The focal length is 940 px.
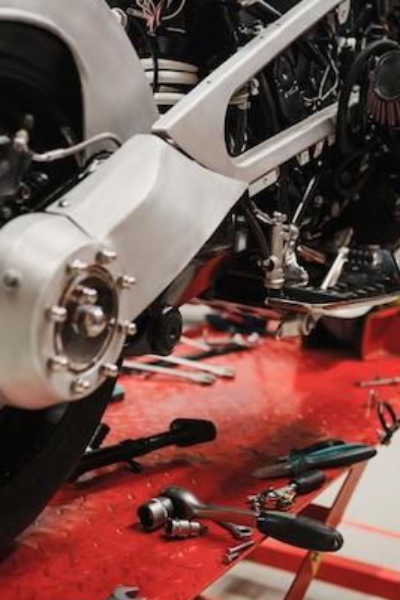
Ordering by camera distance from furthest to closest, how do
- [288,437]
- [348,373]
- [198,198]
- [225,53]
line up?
[348,373] > [288,437] > [225,53] > [198,198]

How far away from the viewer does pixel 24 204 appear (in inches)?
49.7

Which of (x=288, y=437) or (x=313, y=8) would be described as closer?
(x=313, y=8)

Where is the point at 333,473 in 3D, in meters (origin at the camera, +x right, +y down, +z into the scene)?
(0.25, 0.33, 1.76)

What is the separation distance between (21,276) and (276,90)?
85 cm

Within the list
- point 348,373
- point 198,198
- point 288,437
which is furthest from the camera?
point 348,373

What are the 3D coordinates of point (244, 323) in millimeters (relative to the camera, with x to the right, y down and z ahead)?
(147, 79, 3073)

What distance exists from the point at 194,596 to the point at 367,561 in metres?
1.55

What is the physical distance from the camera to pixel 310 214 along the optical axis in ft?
6.54

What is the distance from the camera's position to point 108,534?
1508 mm

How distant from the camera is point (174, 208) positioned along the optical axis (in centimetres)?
131

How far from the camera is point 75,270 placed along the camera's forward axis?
1.12m

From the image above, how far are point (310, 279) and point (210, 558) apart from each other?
32.9 inches

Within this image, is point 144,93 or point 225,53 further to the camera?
point 225,53

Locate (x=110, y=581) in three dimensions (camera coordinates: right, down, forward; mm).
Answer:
(-131, 409, 1356)

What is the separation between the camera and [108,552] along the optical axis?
1.45 meters

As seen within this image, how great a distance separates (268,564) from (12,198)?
5.31 feet

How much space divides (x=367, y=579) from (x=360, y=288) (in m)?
0.86

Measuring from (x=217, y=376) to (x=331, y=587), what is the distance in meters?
0.72

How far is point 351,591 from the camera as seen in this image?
2645mm

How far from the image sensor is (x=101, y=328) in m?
1.17

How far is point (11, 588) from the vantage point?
132cm

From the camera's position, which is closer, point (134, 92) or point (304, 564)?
point (134, 92)
